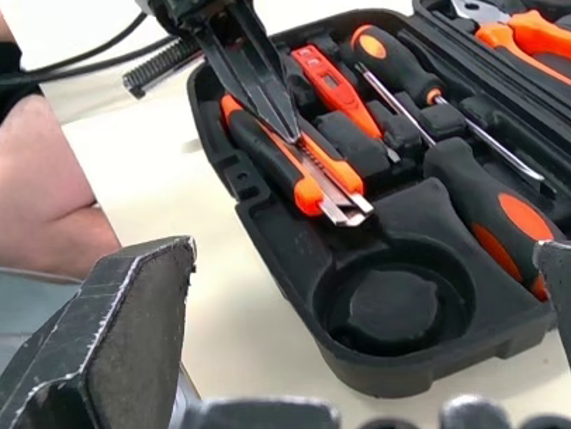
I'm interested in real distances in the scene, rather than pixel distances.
The distance separating pixel 387,207 and pixel 155,184 is roughly 14 cm.
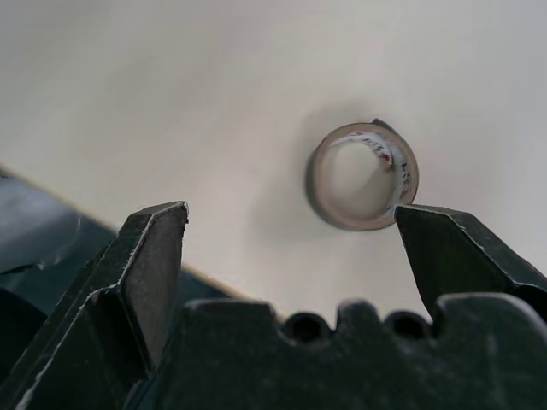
The distance separating pixel 351,208 and pixel 347,136 is roughly 4 cm.
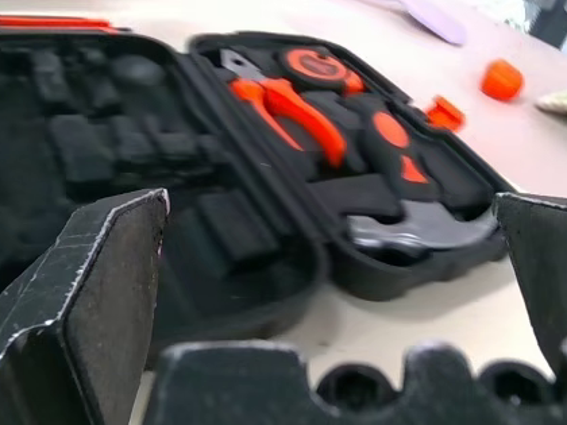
The distance separating pixel 402,58 and pixel 429,234 is roughly 33 cm.
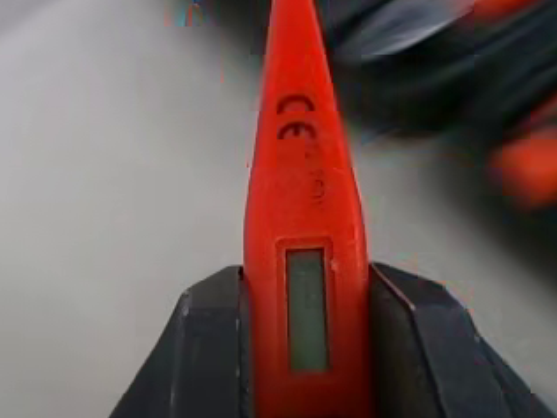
The distance separating pixel 505,131 and pixel 464,323 is roughly 13 cm.
